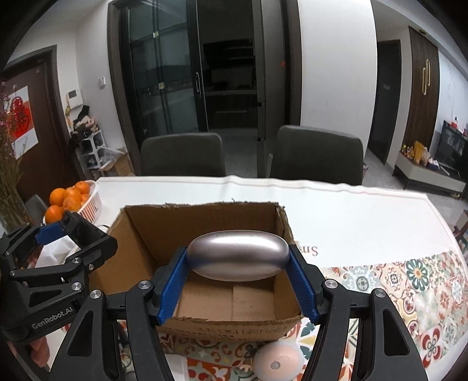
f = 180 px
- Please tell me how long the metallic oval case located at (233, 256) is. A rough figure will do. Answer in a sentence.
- Lengthwise, the metallic oval case located at (233, 256) comes in at around 2 inches.
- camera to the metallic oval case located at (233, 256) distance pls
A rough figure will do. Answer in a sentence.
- In camera coordinates, the metallic oval case located at (233, 256) has a depth of 4 inches.
